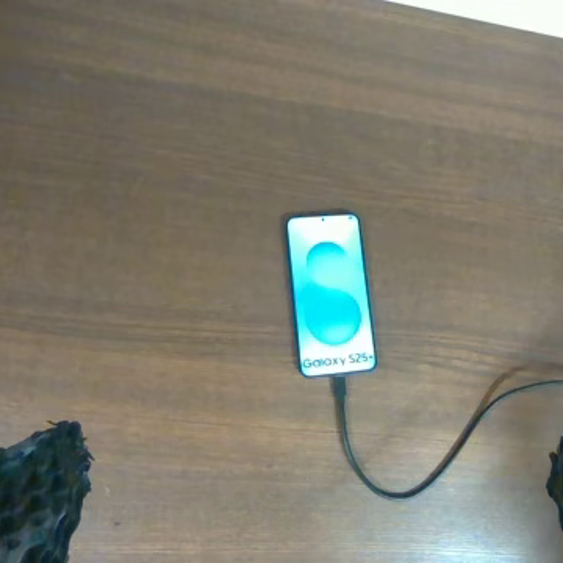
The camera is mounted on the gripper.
What's the forward offset of the phone seen at (333,319) from the fingertips along the tool axis? Tell me briefly. Roughly 14.1 inches ahead of the tips.
